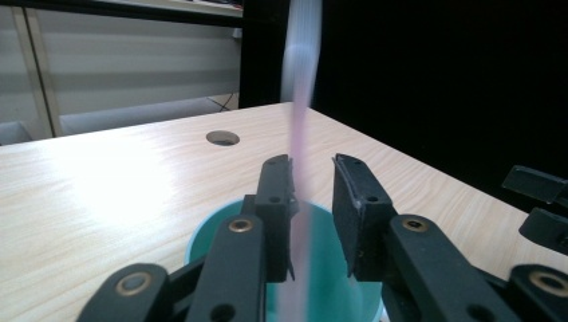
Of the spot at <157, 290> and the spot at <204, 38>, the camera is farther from the spot at <204, 38>.
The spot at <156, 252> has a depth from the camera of 23.4 cm.
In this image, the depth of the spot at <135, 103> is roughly 139.7 cm.
